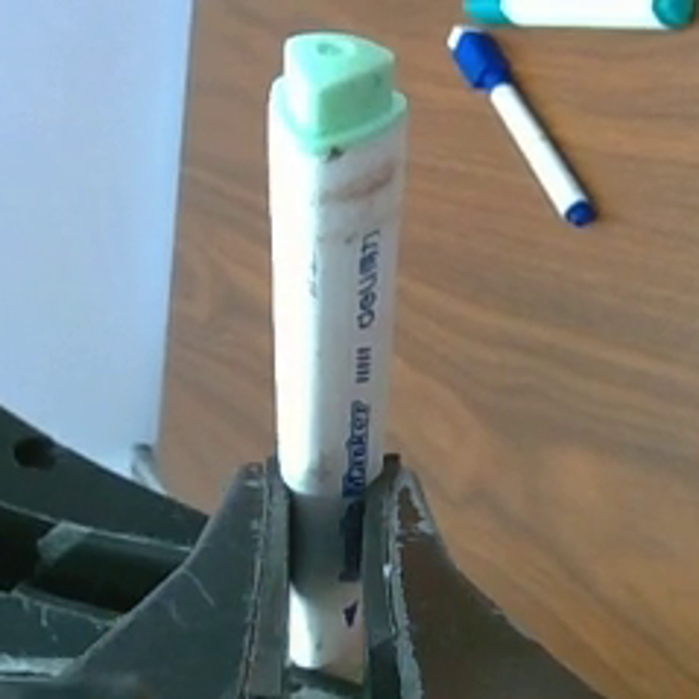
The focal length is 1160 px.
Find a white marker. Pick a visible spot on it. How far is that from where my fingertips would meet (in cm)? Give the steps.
Where the fingertips would meet: pixel (331, 484), depth ≈ 14.9 cm
White marker: pixel (334, 106), depth ≈ 10.3 cm
Forward = object depth − fingertip depth = 10.3 − 14.9 = -4.6 cm
Right of the fingertips ≈ 0.1 cm
Down from the fingertips ≈ -3.9 cm
Straight-line distance = √(forward² + right² + down²) = √((-4.6)² + 0.1² + (-3.9)²) = 6.0 cm
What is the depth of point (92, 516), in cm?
18.6
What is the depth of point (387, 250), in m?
0.113
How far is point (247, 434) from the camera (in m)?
0.709
